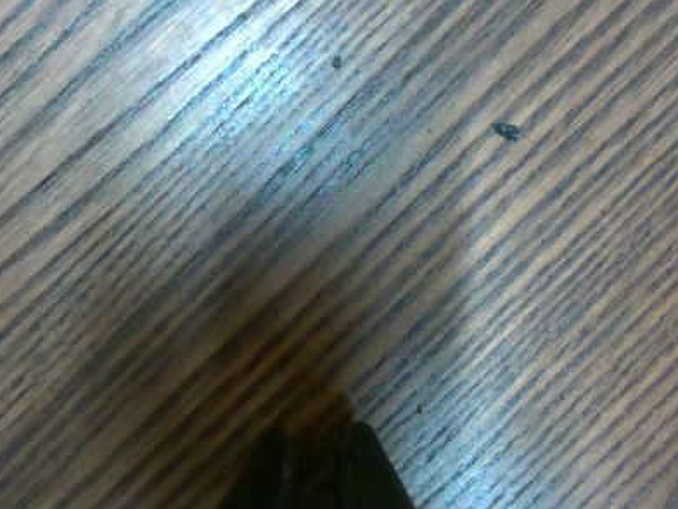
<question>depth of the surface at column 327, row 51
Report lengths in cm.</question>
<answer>9.5cm</answer>
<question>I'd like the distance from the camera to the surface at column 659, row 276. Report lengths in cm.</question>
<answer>10.3cm</answer>
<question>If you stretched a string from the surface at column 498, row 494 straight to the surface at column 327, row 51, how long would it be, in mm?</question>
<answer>83mm</answer>
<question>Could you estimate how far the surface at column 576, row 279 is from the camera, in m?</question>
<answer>0.102m</answer>
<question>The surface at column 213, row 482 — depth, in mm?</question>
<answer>96mm</answer>
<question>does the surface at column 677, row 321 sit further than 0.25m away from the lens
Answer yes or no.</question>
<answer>No</answer>
